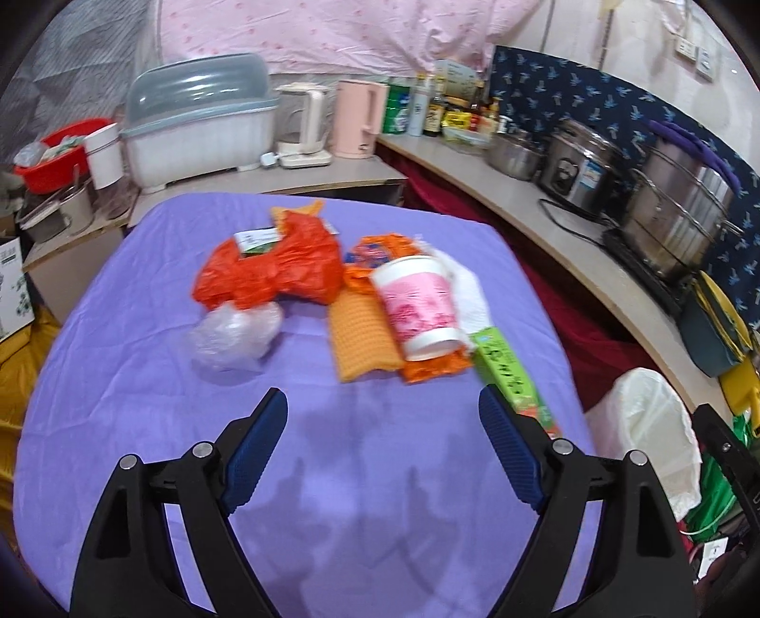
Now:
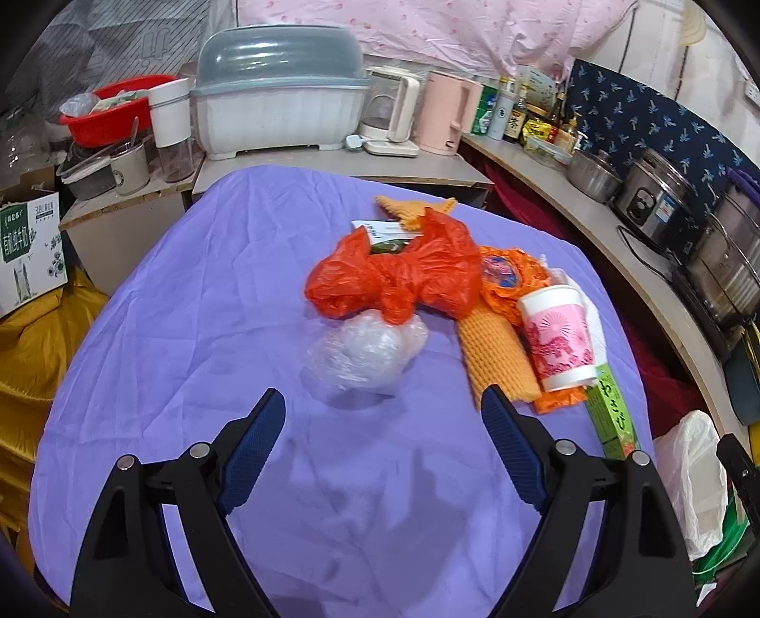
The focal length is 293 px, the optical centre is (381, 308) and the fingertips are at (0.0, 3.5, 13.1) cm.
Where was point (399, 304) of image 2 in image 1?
[248, 293]
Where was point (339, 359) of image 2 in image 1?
[195, 337]
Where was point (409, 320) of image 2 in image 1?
[262, 306]
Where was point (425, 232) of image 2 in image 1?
[287, 232]
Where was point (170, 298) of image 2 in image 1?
[106, 316]
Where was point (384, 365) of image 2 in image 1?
[233, 341]
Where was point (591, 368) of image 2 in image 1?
[448, 331]
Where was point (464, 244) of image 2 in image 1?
[316, 237]
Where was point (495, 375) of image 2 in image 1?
[354, 348]
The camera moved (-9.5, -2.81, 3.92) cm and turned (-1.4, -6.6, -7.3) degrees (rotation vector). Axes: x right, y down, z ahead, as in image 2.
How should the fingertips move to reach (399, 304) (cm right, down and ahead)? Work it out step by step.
Same point in image 1: (248, 293)
Lens distortion: too large to triangulate
Estimated depth: about 20.3 cm
Right of the camera = (x - centre x) * depth / focal length = (399 - 381) * 20.3 / 293 = 1.2 cm
Down from the camera = (y - centre y) * depth / focal length = (304 - 308) * 20.3 / 293 = -0.3 cm
Offset = (right, down, depth) - fingertips = (1.2, -0.3, 20.3) - (0.0, 3.5, 13.1) = (1.2, -3.8, 7.2) cm
Between the fingers? no
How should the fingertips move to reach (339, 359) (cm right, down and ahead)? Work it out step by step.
Same point in image 1: (195, 337)
Lens distortion: too large to triangulate
Estimated depth: about 18.0 cm
Right of the camera = (x - centre x) * depth / focal length = (339 - 381) * 18.0 / 293 = -2.6 cm
Down from the camera = (y - centre y) * depth / focal length = (359 - 308) * 18.0 / 293 = 3.1 cm
Offset = (right, down, depth) - fingertips = (-2.6, 3.1, 18.0) - (0.0, 3.5, 13.1) = (-2.6, -0.4, 4.9) cm
Between the fingers? no
